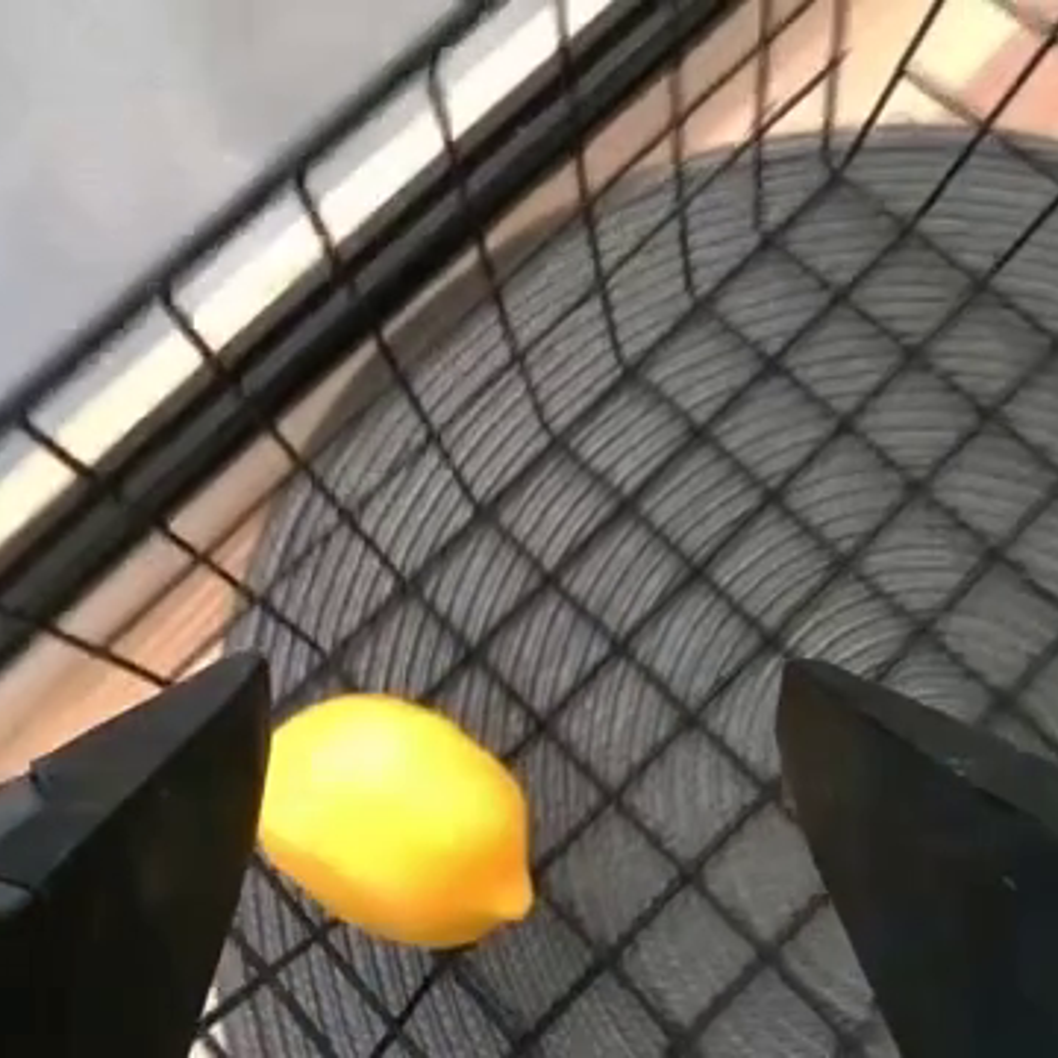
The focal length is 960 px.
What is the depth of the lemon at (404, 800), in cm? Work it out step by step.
Actual span ≈ 4.9 cm
Edge pixels: (382, 936), (420, 710)
Span in the image = sqrt((420 - 382)^2 + (936 - 710)^2) = 229 px
Distance from the camera = focal length * actual span / span in the image = 960 * 4.9 / 229 = 20.5 cm
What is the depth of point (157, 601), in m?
0.264
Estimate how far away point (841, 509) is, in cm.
24.6
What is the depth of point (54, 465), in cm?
26.8
